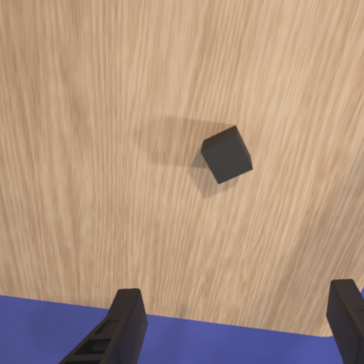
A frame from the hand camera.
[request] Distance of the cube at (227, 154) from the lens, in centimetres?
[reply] 21.6
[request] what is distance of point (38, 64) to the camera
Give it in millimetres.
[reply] 240
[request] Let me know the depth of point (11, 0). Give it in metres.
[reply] 0.223
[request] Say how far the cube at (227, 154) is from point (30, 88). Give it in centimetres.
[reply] 16.3
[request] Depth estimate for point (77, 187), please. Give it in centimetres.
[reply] 28.2
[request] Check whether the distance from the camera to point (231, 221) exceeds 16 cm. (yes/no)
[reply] Yes
